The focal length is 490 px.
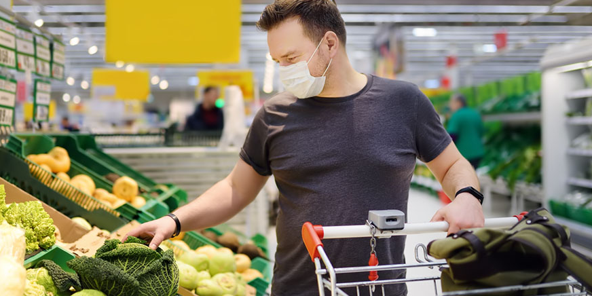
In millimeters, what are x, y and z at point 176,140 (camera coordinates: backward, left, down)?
(-6148, 1493, -97)

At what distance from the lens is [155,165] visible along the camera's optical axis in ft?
14.7

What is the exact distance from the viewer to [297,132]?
170cm

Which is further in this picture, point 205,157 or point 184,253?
point 205,157

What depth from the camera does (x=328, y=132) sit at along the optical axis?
65.5 inches

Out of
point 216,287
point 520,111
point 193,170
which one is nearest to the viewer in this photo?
point 216,287

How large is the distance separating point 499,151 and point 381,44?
306 centimetres

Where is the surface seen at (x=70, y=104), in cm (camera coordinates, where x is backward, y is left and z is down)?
(-3227, 1470, -286)

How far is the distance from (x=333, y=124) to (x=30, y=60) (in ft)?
7.44

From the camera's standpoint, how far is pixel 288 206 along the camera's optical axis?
1.74m

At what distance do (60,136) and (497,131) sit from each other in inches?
316

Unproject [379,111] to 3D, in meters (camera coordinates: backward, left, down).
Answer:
(-1.68, -0.29, -0.12)

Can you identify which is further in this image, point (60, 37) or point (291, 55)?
point (60, 37)

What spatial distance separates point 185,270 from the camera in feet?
7.34

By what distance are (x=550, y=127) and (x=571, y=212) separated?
42.5 inches

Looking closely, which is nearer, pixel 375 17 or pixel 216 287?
pixel 216 287

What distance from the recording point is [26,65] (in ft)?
9.73

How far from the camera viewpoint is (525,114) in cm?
733

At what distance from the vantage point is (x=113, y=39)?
3939mm

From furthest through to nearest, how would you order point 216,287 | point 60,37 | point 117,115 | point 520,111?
point 117,115 > point 520,111 > point 60,37 > point 216,287

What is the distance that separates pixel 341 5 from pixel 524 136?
582 cm

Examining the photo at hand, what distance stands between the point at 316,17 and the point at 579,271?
1102mm

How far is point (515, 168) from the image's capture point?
774 centimetres
